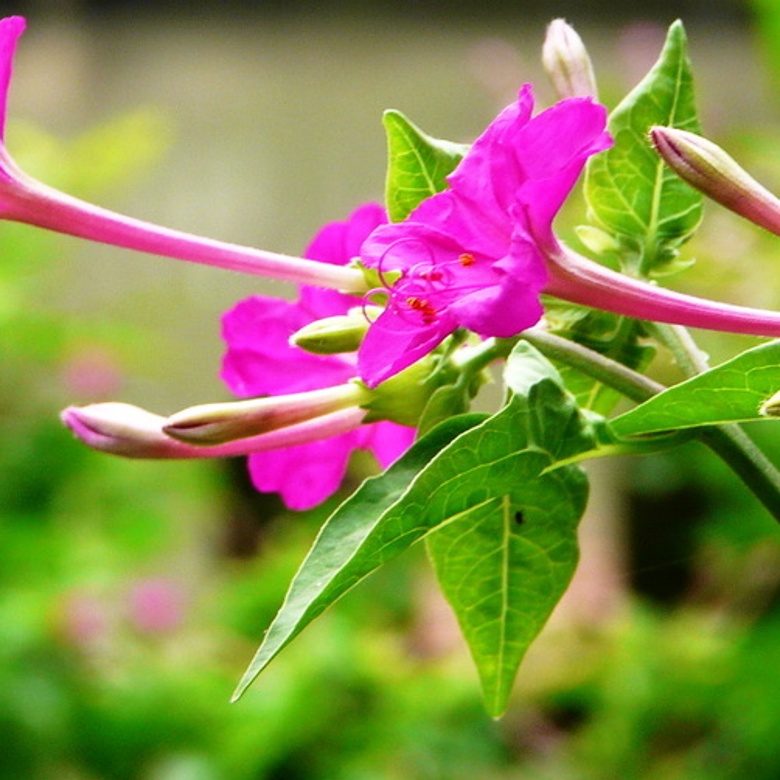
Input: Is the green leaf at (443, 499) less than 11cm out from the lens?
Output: no
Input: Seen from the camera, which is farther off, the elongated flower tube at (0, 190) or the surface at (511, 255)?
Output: the elongated flower tube at (0, 190)
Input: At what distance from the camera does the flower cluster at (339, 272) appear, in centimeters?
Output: 24.1cm
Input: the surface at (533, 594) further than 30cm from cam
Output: no
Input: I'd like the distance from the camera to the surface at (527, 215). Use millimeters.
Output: 215mm
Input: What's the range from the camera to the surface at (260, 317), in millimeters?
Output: 250mm
